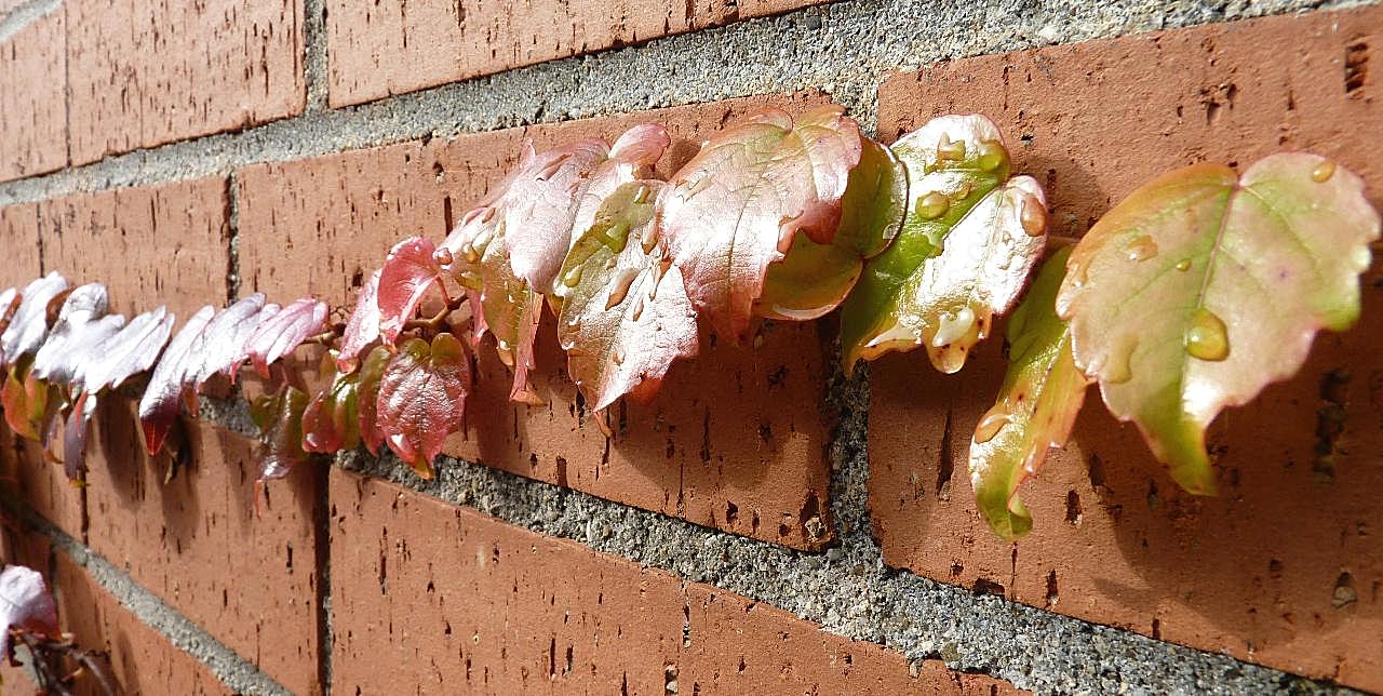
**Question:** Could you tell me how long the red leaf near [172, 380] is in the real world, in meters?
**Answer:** 0.041 m

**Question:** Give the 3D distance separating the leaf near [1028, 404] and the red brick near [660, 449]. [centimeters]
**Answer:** 8.5 cm

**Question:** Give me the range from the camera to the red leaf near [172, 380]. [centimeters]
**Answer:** 32.4 cm

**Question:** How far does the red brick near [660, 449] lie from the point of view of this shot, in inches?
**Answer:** 9.4 in

